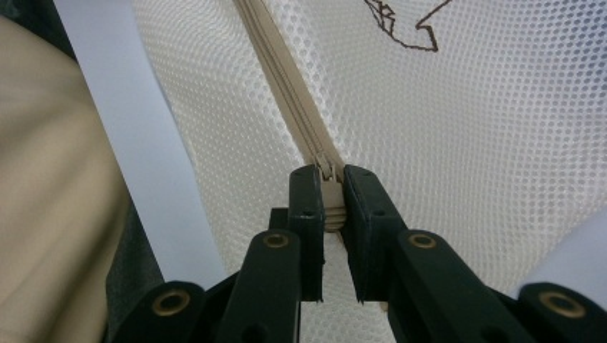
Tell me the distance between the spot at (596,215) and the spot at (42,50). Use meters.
~0.387 m
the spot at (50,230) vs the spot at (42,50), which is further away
the spot at (42,50)
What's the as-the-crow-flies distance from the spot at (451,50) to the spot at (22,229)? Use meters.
~0.270 m
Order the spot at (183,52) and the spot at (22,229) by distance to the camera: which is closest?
the spot at (183,52)
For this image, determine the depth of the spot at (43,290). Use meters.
~0.173 m
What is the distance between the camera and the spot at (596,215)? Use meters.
~0.159 m
